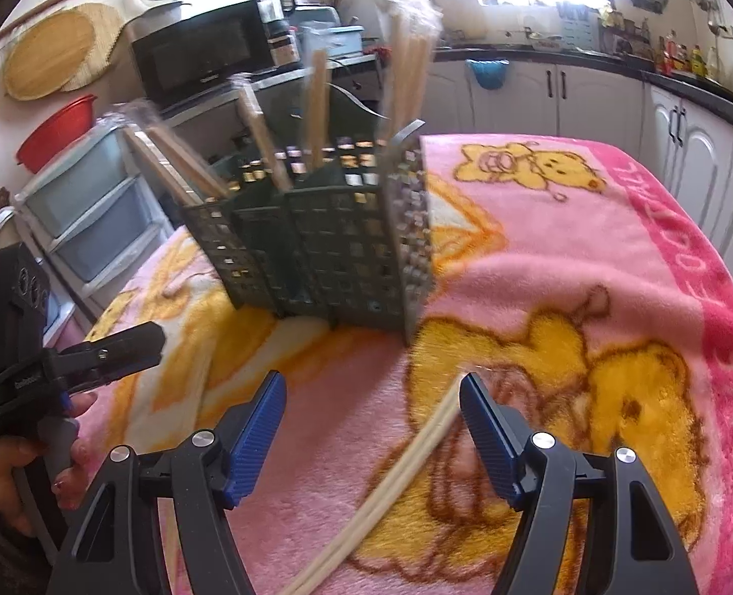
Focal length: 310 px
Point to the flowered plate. Flowered plate not found.
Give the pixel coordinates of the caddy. column 336, row 256
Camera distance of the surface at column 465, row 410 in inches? 4.1 inches.
